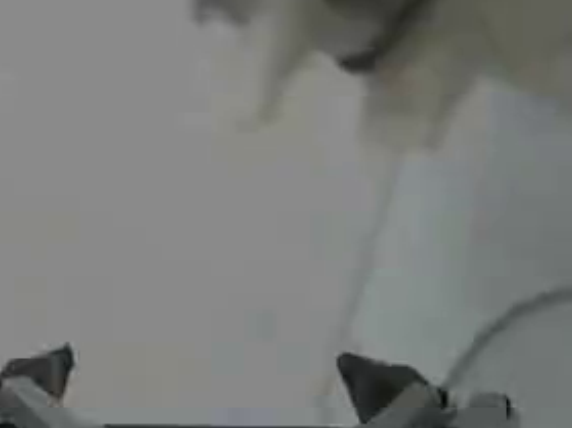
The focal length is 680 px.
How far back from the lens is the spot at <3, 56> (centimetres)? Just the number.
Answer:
59.7
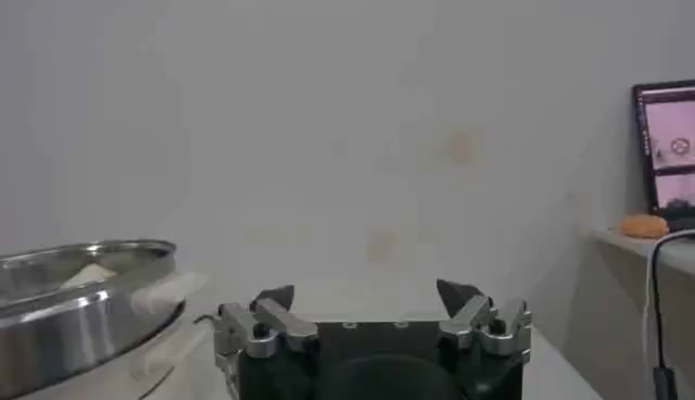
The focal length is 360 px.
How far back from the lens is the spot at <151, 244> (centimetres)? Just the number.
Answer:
50.1
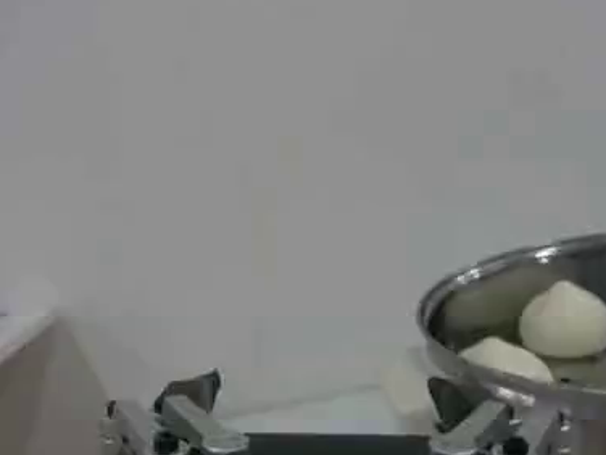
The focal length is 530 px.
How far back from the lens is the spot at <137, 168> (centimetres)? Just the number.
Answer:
72.5
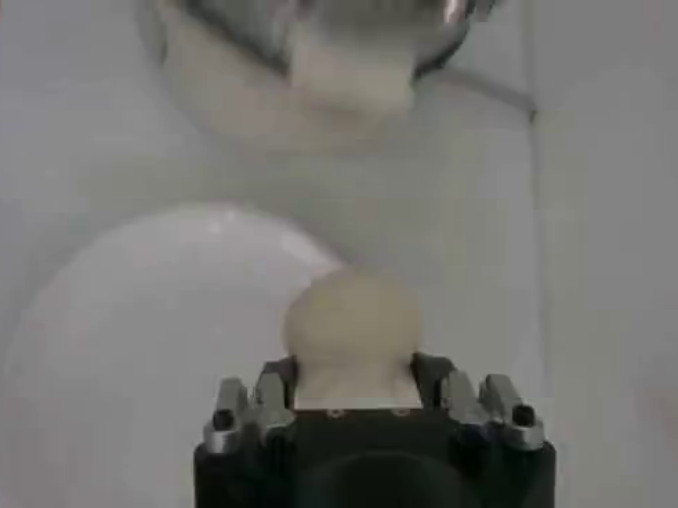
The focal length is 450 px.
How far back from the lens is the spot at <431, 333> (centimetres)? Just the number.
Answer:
47.9
